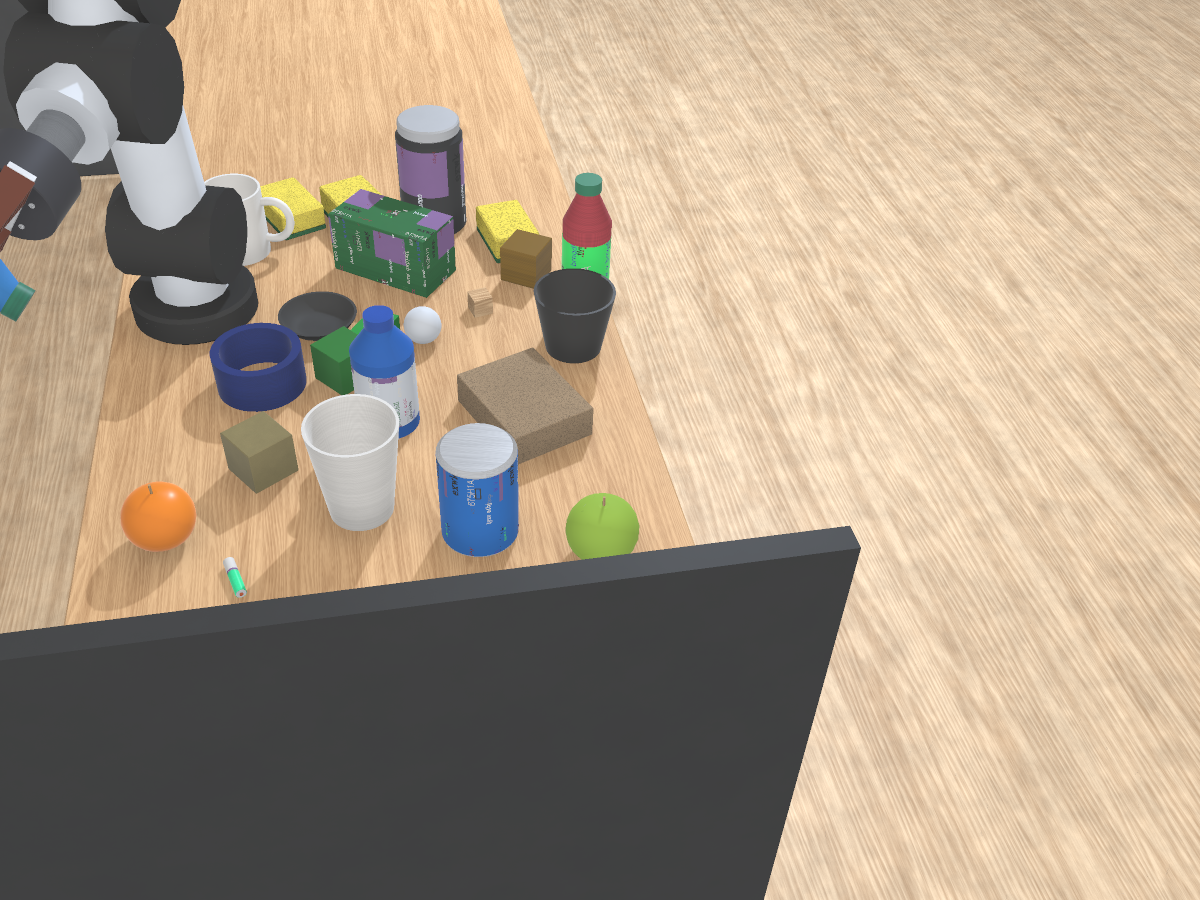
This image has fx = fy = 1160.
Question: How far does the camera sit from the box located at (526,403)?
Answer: 1.21 metres

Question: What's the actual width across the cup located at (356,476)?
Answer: 0.08 metres

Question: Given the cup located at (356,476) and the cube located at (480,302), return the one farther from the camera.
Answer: the cube

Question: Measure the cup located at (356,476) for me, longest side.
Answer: 0.13 metres

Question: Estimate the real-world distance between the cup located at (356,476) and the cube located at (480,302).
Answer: 0.38 metres

